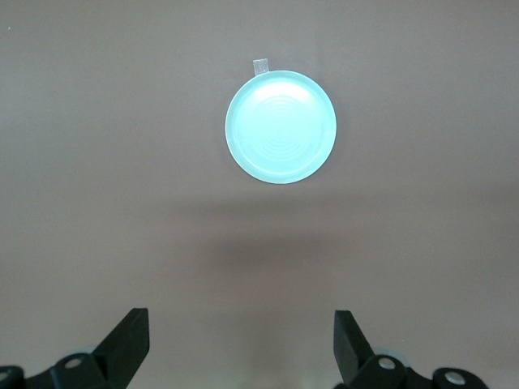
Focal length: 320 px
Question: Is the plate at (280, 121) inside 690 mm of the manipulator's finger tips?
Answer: yes

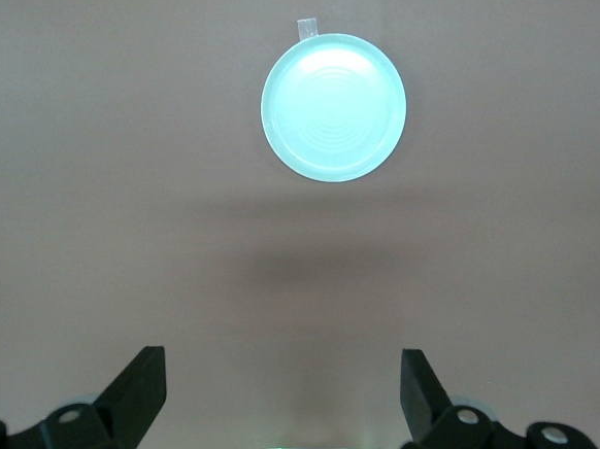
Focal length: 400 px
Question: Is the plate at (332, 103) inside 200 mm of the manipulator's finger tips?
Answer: no

